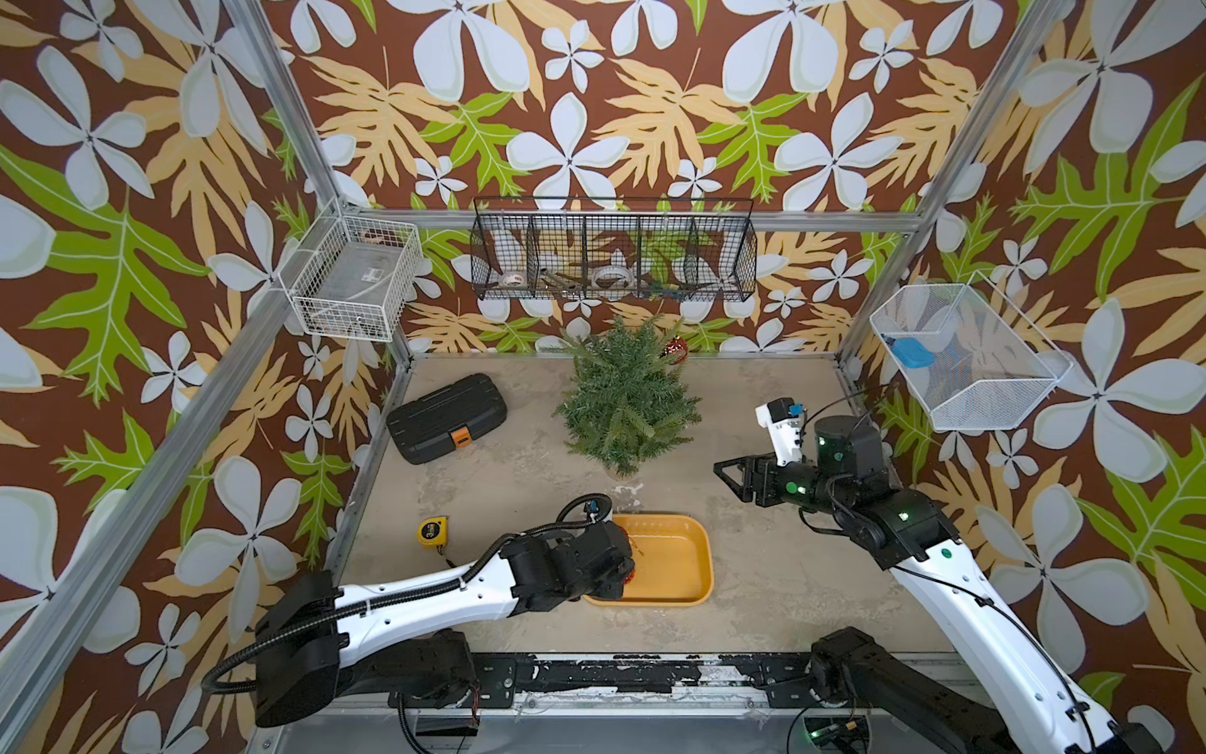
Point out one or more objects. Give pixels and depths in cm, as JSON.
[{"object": "black wire basket", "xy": [532, 247], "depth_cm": 98.1}, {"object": "white wire basket", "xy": [349, 278], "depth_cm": 87.2}, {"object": "white tape roll", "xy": [613, 276], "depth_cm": 100.2}, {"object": "black plastic tool case", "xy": [434, 423], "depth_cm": 102.4}, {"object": "small green christmas tree", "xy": [625, 403], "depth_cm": 77.3}, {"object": "blue object in basket", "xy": [914, 353], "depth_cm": 87.0}]
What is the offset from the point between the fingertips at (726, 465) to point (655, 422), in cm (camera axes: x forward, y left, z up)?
9.7, 10.0, 6.4
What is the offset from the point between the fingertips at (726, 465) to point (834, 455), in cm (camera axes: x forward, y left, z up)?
-18.0, -7.8, 3.7
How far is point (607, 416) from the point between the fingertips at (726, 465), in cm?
20.6
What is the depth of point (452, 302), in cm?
113.6
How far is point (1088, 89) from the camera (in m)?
0.640
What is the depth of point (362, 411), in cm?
106.9
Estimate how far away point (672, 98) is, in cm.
79.1
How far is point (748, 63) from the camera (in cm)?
75.2
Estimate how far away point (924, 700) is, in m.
0.534
